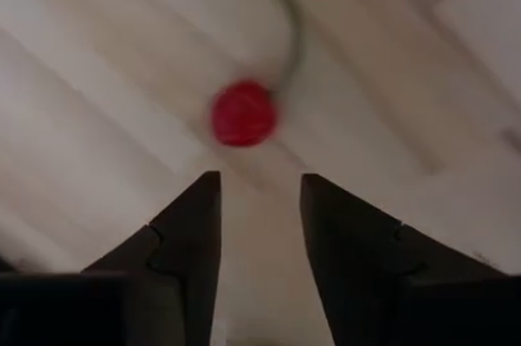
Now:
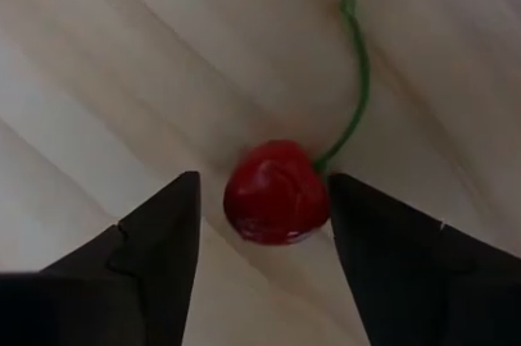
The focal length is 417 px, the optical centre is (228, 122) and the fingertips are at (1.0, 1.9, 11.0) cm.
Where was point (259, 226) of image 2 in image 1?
[234, 136]
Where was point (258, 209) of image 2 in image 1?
[232, 126]
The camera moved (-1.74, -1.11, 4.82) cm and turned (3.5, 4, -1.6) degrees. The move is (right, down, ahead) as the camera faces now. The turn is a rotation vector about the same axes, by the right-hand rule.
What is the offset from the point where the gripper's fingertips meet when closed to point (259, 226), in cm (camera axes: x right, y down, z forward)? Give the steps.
Match in image 1: (234, 136)
Lens distortion: small
With the camera's turn undone = (234, 136) rotated by (-3.5, -4, 1.6) degrees = (204, 161)
Shift in y = 161 − 226 = -65 px
Pixels from centre = 161 − 122 = 39 px
Depth = (focal length × move down − pixels from centre × move ahead) / shift = (417 × (-1.11) − 39 × 4.82) / (-65) = (-462.87 − 187.98) / (-65) = -650.85 / (-65) = 10.0 cm
Right of the camera = (x − centre x) × depth / focal length = (259 − 228) × 10.0 / 417 = 0.7 cm
Down from the camera = (y − centre y) × depth / focal length = (226 − 122) × 10.0 / 417 = 2.5 cm
From the fingertips = (right, down, depth) − fingertips = (0.7, 2.5, 10.0) − (1.0, 1.9, 11.0) = (-0.3, 0.6, -1.0) cm
If I closed now, would that point be between the fingertips? yes
